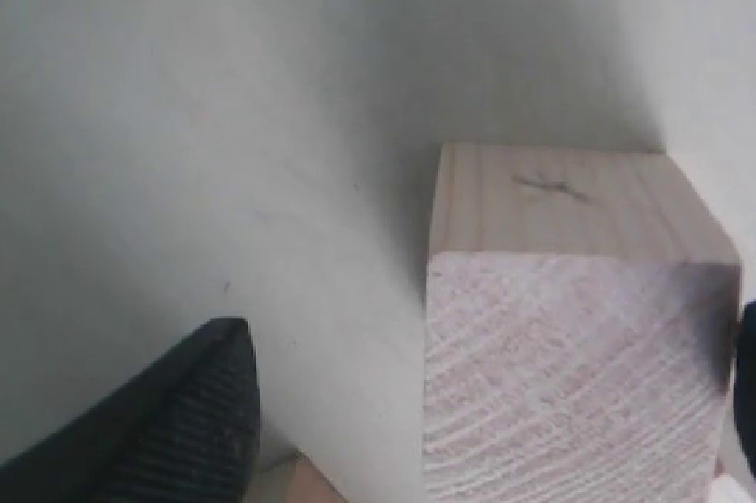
the small cube distance from viewpoint: 0.121 m
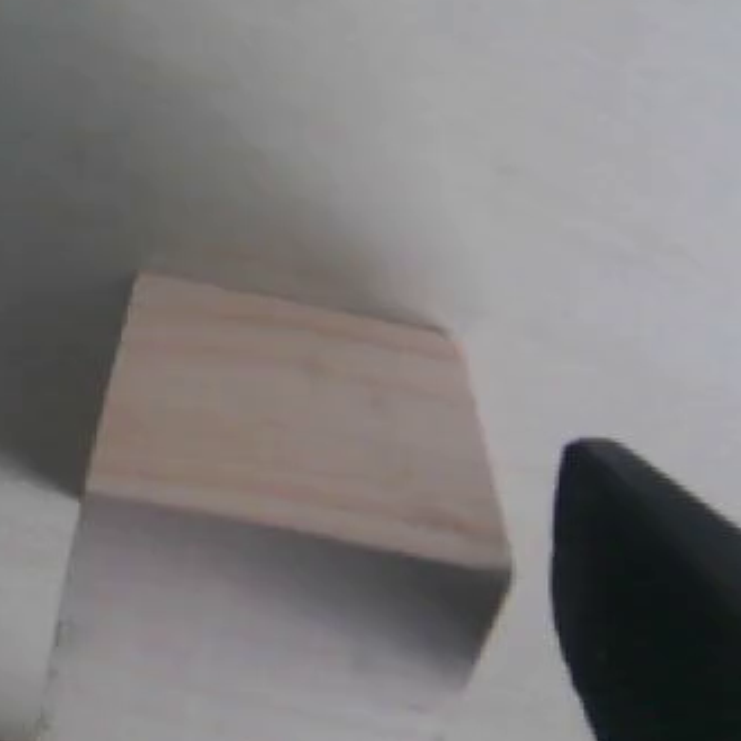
the smallest cube at (295, 416) distance from viewpoint: 0.116 m
